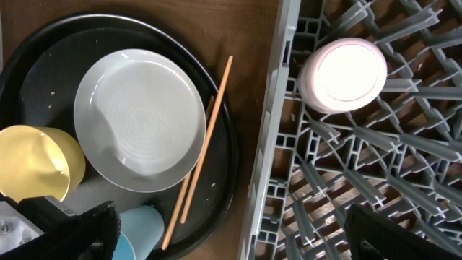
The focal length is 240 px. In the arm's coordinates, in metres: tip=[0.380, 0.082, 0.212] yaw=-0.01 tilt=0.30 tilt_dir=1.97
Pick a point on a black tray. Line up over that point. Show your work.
Black tray: pixel (55, 56)
Where the gripper would land: (249, 131)
Offset right in the image: about -0.272 m
Offset up in the image: about 0.097 m
Image right, in the arm's axes = (cos(yaw), sin(yaw)) = (cos(-0.01), sin(-0.01)) = (1.000, -0.010)
Image up, in the arm's axes = (-sin(yaw), cos(yaw)) = (0.010, 1.000)
Move = offset right * image right + offset up * image up = -0.272 * (1.000, -0.010) + 0.097 * (0.010, 1.000) = (-0.271, 0.100) m
New position = tip + move = (0.380, 0.082) + (-0.271, 0.100) = (0.109, 0.182) m
Length of the move = sqrt((-0.271)^2 + 0.100^2) = 0.289 m
Lined up already (within 0.02 m)? 0.289 >= 0.02, so no
